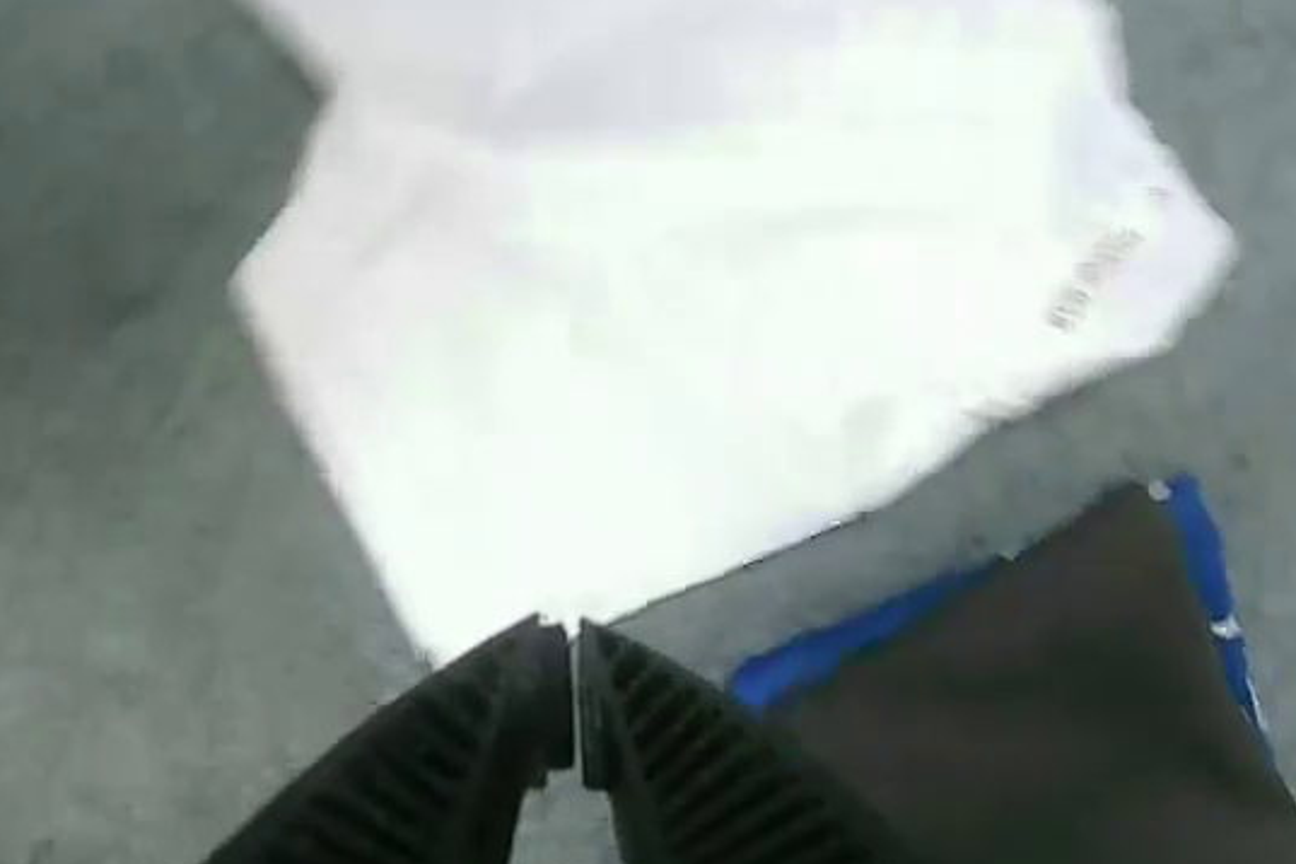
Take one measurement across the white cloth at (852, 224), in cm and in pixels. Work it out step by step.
True size ≈ 22.4 cm
Opposite edges: (243, 305), (1186, 181)
Size in pixels = sqrt((1186 - 243)^2 + (305 - 181)^2) = 951 px
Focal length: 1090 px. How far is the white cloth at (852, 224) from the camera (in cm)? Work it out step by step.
Depth = focal length * true size / size in pixels = 1090 * 22.4 / 951 = 25.7 cm
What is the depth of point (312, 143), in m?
0.226
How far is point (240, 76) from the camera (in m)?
0.220
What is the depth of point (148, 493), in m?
0.238
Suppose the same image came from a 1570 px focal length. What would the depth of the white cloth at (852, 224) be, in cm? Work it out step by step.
Depth = focal length * true size / size in pixels = 1570 * 22.4 / 951 = 37.0 cm
